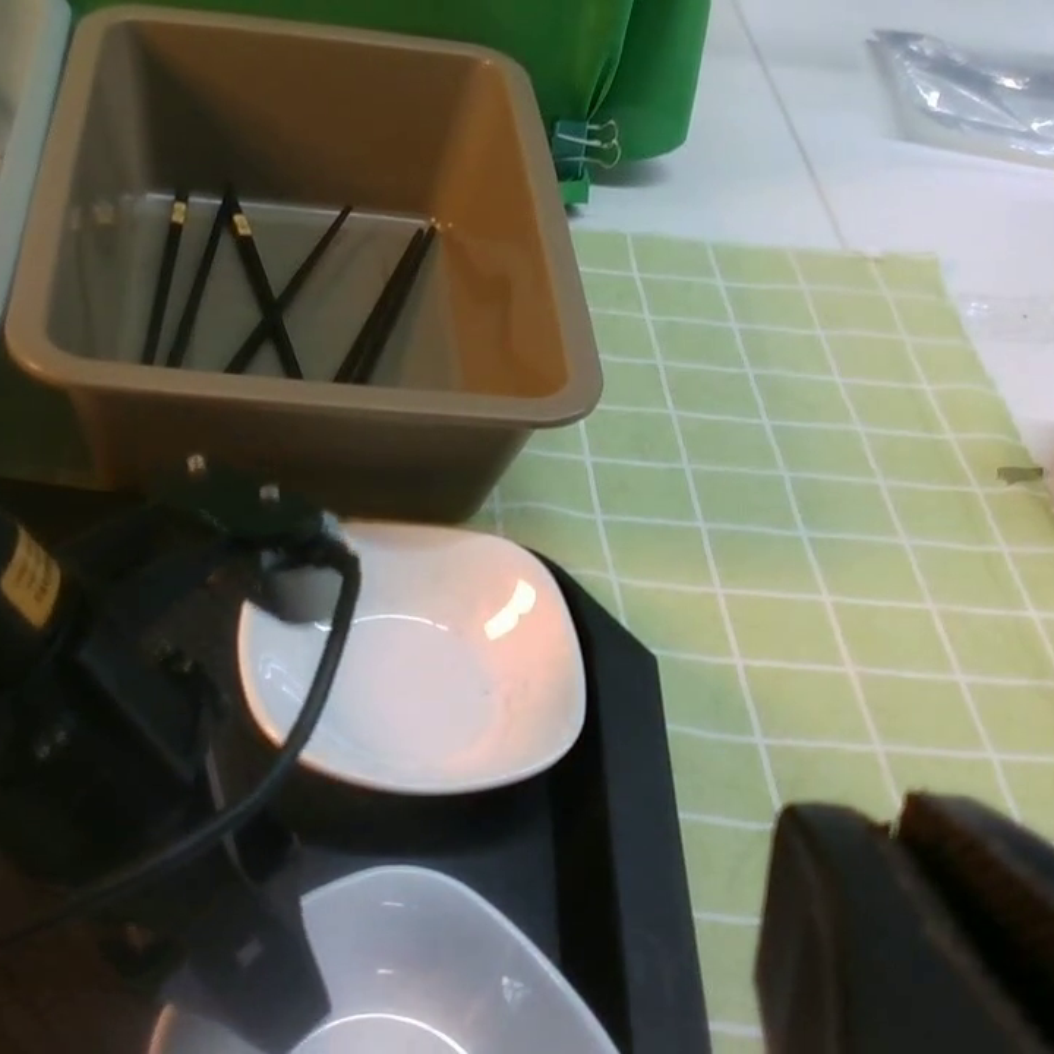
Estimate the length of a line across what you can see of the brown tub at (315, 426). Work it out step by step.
Actual span: about 23.2 cm
Opposite edges: (23, 236), (583, 295)
Span in the image = sqrt((583 - 23)^2 + (295 - 236)^2) = 563 px
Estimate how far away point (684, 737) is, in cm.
51.8
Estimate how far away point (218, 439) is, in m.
0.502
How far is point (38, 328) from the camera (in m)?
0.496
